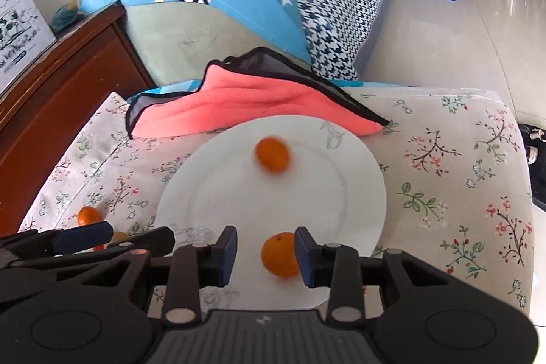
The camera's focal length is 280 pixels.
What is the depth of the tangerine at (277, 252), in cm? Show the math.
Actual span ≈ 3.0 cm
Endpoints: (275, 234), (282, 278)
Span in the image = √((282 − 275)² + (278 − 234)²) = 45 px
Distance = focal length × actual span / span in the image = 280 × 3.0 / 45 = 18.7 cm
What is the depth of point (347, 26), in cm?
54.1
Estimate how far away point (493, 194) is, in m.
0.179
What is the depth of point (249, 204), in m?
0.245
